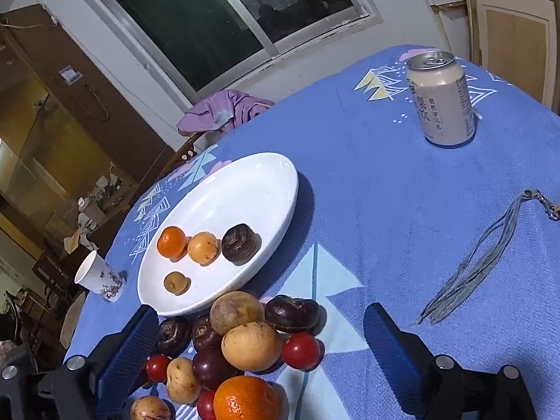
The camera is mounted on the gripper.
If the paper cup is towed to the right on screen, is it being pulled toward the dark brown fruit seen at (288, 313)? Yes
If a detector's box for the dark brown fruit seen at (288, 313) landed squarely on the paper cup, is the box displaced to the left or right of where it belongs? Left
